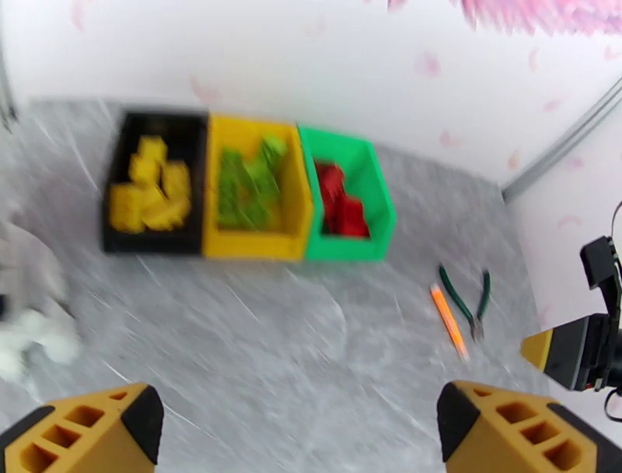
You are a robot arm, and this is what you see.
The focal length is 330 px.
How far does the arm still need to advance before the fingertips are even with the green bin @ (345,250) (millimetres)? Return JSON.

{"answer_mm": 308}

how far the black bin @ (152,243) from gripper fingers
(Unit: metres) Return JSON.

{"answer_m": 0.295}

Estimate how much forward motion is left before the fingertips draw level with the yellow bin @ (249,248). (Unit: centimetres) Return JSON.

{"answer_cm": 26.9}

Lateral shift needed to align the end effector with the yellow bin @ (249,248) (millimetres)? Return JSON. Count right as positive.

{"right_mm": -60}

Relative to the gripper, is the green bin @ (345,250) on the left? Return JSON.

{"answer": false}

